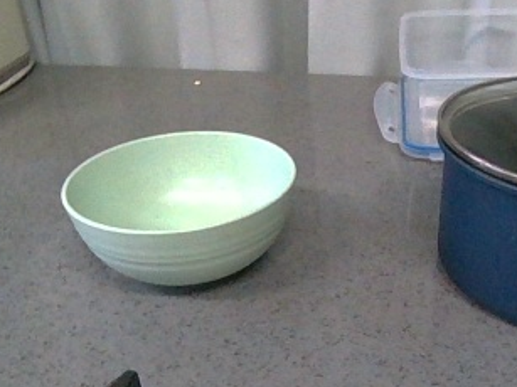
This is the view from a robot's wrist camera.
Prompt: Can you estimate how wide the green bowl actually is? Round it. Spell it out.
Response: Twelve centimetres

